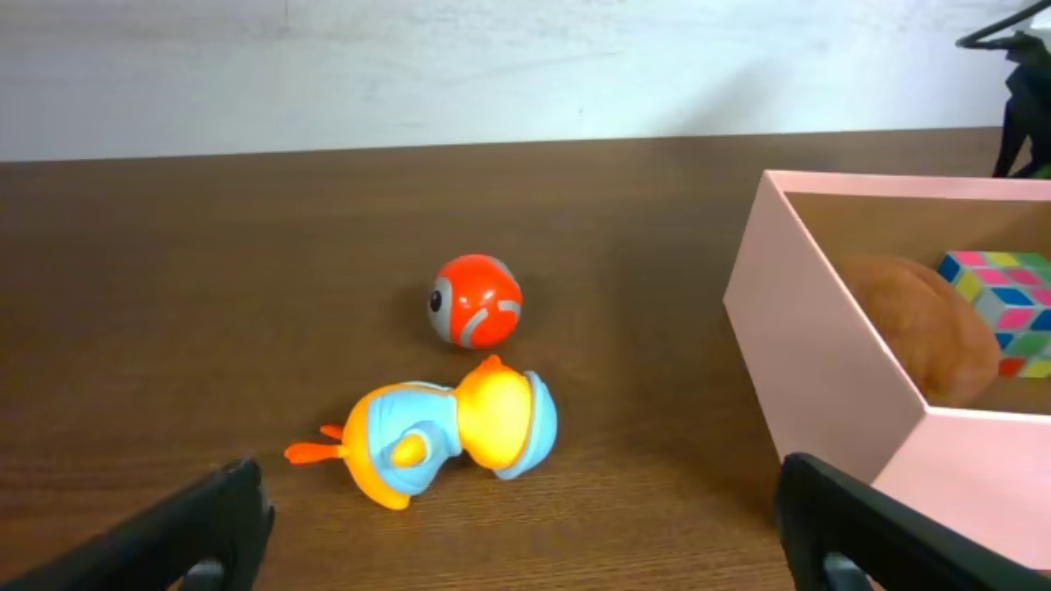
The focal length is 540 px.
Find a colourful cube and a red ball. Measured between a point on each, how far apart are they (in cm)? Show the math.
Colourful cube: pixel (1002, 279), depth ~ 31.0 cm
Red ball: pixel (477, 296), depth ~ 31.1 cm
Difference across the image ~ 30.9 cm
Depth difference = 31.1 - 31.0 = 0.1 cm
Distance = sqrt(difference across the image**2 + depth difference**2) = sqrt(30.9**2 + 0.1**2) = 30.9 cm
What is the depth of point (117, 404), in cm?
30.3
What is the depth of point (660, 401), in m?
0.31
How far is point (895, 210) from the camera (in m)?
0.32
